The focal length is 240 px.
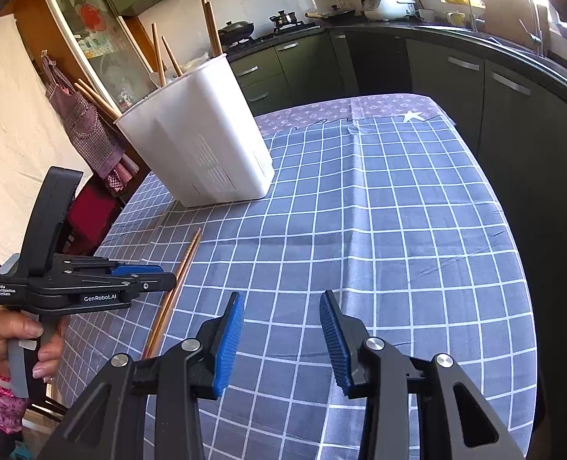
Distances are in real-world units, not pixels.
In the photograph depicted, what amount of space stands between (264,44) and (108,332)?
1.732 metres

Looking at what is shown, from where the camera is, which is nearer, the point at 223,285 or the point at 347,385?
the point at 347,385

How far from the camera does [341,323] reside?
0.091 meters

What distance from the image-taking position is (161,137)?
0.710 feet

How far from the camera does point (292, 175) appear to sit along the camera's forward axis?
0.282m

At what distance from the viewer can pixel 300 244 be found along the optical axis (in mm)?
212

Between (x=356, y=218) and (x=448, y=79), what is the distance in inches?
30.02

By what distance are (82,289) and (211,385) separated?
13.0 centimetres

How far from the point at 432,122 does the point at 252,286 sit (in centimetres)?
31.9

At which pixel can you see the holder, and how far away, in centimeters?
(203, 140), 21.3 centimeters

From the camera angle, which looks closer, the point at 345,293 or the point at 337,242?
the point at 345,293

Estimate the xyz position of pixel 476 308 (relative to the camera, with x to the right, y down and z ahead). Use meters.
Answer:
(0.136, 0.053, 0.122)

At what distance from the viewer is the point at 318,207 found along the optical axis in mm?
233

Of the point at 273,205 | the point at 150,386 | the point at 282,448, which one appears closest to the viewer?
the point at 150,386

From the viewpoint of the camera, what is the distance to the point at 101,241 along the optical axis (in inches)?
43.23

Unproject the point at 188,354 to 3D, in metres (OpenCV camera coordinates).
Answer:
(-0.032, 0.042, 0.069)

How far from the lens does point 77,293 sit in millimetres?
116

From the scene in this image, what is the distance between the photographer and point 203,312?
198 mm
